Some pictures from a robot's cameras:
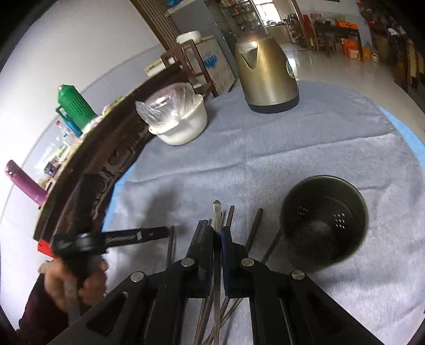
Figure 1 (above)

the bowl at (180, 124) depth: 0.382 m.
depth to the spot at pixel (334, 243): 0.162 m.
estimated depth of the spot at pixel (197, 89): 1.302 m.
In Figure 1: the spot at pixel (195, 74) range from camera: 1.251 m.
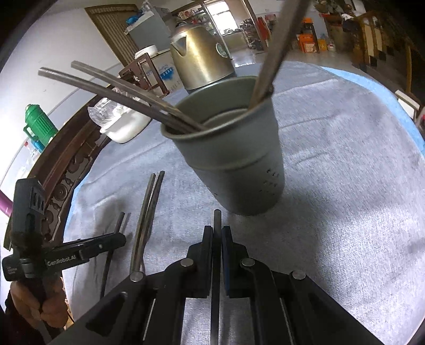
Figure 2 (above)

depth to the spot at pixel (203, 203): 0.180 m.
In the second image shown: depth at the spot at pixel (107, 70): 1.376 m.
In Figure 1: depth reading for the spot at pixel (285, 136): 0.311 m.
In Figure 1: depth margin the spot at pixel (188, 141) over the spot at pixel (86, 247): 0.318 m.
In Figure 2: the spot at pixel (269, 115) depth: 0.080 m.
